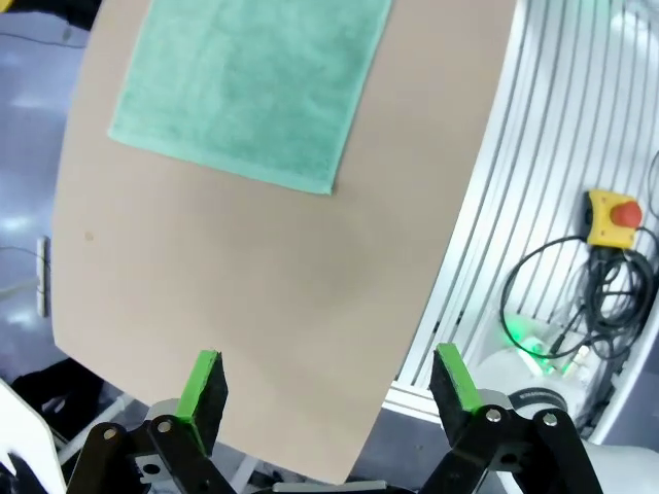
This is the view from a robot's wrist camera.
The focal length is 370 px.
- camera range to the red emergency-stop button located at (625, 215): 386 mm
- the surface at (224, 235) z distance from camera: 456 mm
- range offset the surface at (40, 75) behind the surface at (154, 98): 1023 mm
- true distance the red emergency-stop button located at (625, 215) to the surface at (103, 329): 808 mm
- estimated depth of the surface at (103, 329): 537 mm
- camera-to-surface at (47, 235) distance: 1640 mm
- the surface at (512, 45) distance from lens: 459 mm
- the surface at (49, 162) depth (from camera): 1544 mm
